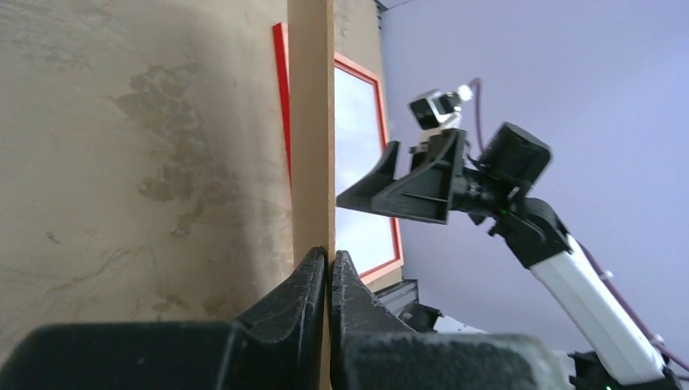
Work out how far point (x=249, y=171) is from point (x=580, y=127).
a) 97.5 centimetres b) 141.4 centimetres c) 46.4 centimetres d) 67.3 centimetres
d
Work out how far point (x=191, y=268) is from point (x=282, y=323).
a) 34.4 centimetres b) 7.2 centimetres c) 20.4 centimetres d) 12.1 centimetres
a
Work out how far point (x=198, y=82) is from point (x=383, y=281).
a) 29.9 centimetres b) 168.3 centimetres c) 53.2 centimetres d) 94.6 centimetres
c
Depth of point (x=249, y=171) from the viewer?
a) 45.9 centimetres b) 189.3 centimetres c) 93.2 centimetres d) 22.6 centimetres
a
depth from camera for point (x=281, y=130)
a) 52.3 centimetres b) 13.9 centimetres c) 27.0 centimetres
a
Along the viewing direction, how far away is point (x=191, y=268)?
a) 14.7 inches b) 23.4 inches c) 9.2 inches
a
